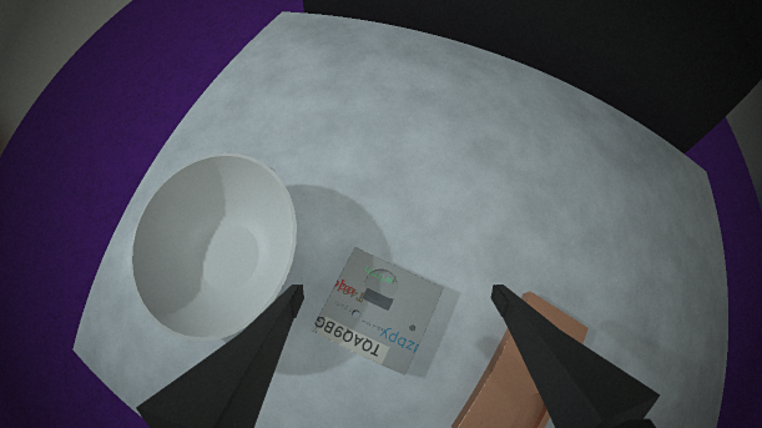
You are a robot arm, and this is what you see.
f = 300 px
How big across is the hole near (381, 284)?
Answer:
Roughly 3 centimetres
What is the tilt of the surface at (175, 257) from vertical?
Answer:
Roughly 46°
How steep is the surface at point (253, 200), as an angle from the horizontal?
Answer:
Roughly 46°
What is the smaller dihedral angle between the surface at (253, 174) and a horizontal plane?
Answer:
Roughly 68°
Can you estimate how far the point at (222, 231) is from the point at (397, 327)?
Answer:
Roughly 19 centimetres
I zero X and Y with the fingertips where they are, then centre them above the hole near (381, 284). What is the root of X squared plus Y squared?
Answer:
Roughly 2 centimetres
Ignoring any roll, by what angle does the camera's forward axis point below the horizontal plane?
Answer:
Roughly 66°
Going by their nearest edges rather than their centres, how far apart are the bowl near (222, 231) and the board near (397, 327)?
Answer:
Roughly 4 centimetres
